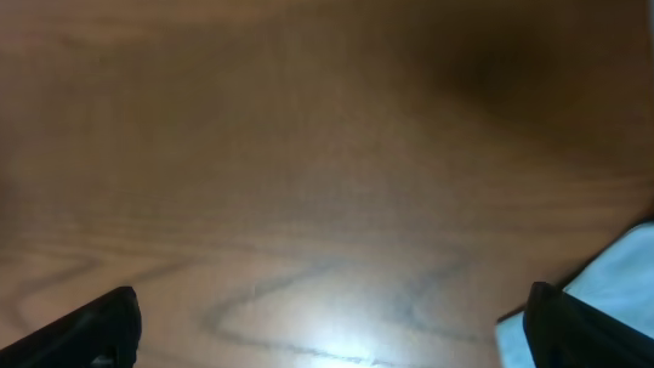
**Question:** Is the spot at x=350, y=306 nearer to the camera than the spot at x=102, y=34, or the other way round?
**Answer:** The spot at x=350, y=306

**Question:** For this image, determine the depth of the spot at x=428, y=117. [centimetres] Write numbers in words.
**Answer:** Twenty-five centimetres

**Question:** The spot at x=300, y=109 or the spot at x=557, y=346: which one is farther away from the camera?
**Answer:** The spot at x=300, y=109

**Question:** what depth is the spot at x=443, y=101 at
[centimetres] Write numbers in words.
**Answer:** Twenty-five centimetres

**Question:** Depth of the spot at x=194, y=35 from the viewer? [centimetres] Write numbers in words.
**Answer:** Thirty centimetres

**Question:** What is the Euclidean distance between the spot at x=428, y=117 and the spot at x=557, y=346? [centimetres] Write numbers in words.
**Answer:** Nineteen centimetres

